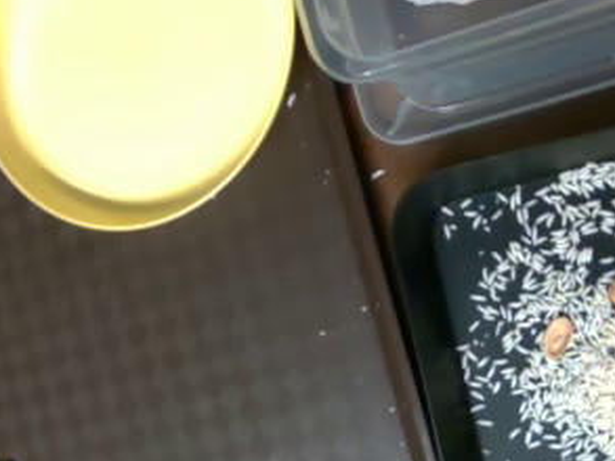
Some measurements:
The camera sees point column 582, row 294 at a depth of 28.3 centimetres.
Of point column 11, row 344 and point column 397, row 28, the more distant from the viewpoint is point column 11, row 344.
Point column 433, row 350 lies at roughly 30.2 centimetres from the camera.
In this photo, of point column 496, row 436 and point column 143, row 239, the one closer to the camera is point column 496, row 436.
Seen from the camera, point column 584, row 191 lies at a depth of 28.5 centimetres.
